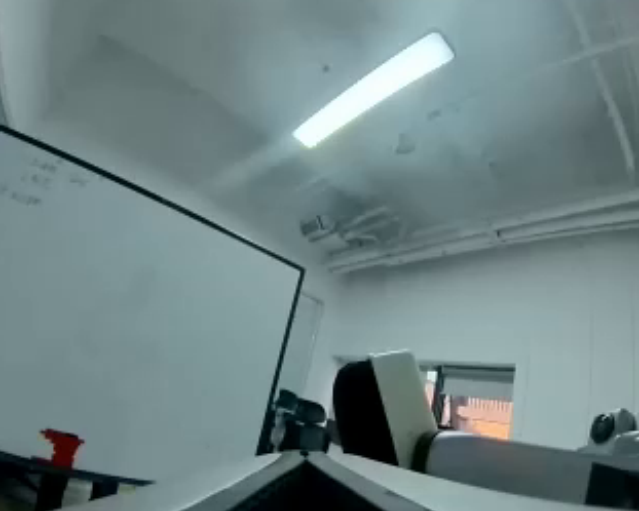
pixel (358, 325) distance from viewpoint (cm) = 358
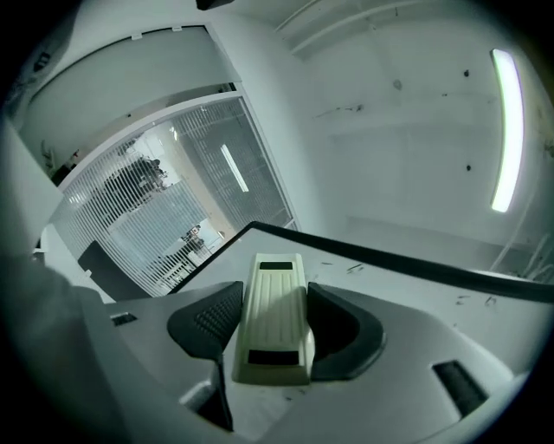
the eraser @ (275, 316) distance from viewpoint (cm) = 8
